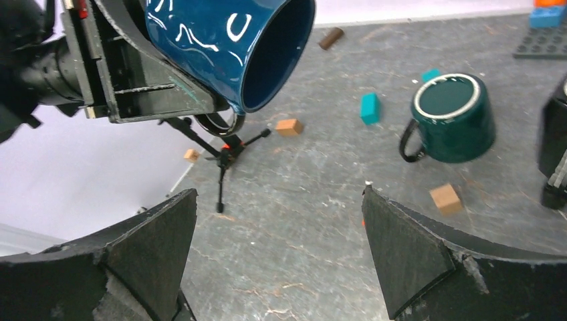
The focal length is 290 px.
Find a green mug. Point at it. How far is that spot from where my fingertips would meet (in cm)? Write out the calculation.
Where the fingertips would meet: pixel (279, 194), depth ≈ 15.0 cm
Green mug: pixel (455, 117), depth ≈ 32.2 cm
Ahead = object depth - fingertip depth = 32.2 - 15.0 = 17.2 cm
Right of the fingertips ≈ 19.6 cm
Down from the fingertips ≈ -6.6 cm
Distance = √(ahead² + right² + down²) = √(17.2² + 19.6² + (-6.6)²) = 26.9 cm
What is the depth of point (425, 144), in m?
0.387
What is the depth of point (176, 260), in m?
0.119
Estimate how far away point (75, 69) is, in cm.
23.3
